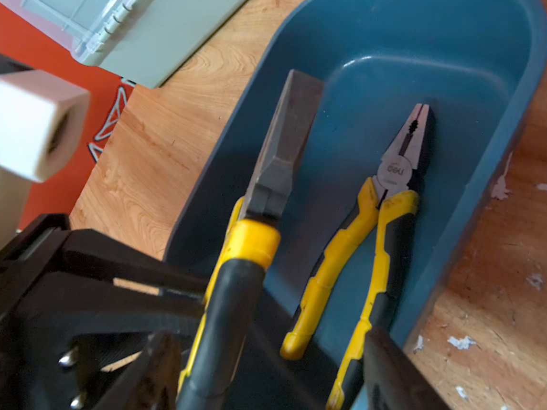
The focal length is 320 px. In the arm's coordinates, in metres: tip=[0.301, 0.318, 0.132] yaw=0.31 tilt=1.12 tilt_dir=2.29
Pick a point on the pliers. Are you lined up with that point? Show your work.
Pliers: at (385, 208)
Where the gripper would land, going straight down: (407, 353)
Gap right in the image ~ 0.007 m, ignoring height (the point only appears left of the landing spot because of the viewpoint)
Gap up in the image ~ 0.071 m
Image right, in the arm's axes = (cos(yaw), sin(yaw)) = (cos(0.31), sin(0.31)) = (0.952, 0.305)
Image up, in the arm's axes = (-sin(yaw), cos(yaw)) = (-0.305, 0.952)
Move = gap right * image right + gap up * image up = 0.007 * (0.952, 0.305) + 0.071 * (-0.305, 0.952) = (-0.015, 0.070) m
Target = tip + move = (0.301, 0.318) + (-0.015, 0.070) = (0.286, 0.388) m
Length of the move = sqrt((-0.015)**2 + 0.070**2) = 0.072 m
Lined up (within 0.02 m)? 0.072 >= 0.02, so no
